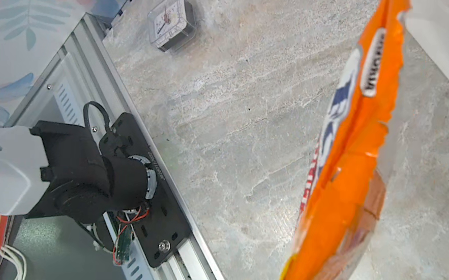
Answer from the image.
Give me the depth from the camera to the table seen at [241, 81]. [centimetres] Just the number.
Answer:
41.3
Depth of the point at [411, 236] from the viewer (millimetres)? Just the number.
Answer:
283
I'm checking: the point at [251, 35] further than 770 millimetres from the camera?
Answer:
Nope.
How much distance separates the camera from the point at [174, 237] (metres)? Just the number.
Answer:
0.439
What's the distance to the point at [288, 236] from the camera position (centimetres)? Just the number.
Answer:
35.3
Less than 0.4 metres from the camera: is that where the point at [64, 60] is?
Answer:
Nope.
